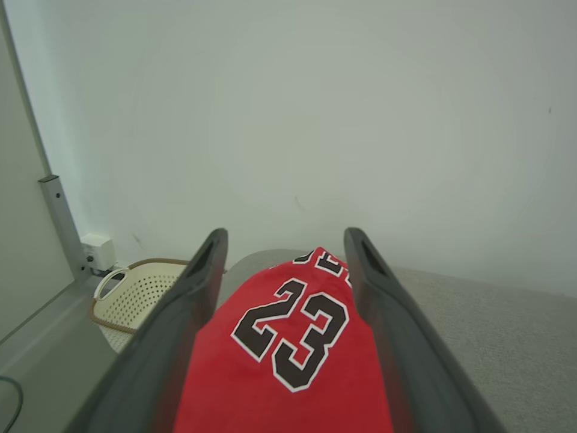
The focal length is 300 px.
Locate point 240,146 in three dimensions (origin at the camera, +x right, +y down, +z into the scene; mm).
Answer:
(-95, -137, 571)

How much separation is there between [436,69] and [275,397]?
1.584ft

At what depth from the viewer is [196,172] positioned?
0.620 metres

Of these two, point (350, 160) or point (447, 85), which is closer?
point (447, 85)

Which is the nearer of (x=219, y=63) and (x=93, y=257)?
(x=219, y=63)

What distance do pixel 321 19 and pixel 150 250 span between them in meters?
0.638

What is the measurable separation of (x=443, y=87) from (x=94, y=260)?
884mm

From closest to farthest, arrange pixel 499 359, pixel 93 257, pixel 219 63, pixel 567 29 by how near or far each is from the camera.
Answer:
pixel 499 359 < pixel 567 29 < pixel 219 63 < pixel 93 257

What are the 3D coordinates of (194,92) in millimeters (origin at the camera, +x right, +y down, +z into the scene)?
(-182, -237, 552)

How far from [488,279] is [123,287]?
77.4 cm

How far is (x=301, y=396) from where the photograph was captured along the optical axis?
0.225 meters

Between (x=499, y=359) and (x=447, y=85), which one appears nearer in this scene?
(x=499, y=359)

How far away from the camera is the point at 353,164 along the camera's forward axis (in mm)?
531

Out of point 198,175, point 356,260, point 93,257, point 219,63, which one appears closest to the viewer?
point 356,260

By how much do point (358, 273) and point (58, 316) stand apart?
2.987ft

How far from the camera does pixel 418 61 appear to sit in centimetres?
44.4

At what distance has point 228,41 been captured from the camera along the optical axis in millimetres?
499

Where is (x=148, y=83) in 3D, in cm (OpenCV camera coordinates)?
(-28.0, -26.5, 56.8)

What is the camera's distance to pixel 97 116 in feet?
2.064

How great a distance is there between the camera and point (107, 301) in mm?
643

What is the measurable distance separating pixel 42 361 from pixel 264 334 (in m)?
0.694

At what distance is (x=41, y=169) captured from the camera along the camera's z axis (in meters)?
0.616

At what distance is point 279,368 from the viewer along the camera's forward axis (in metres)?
0.243
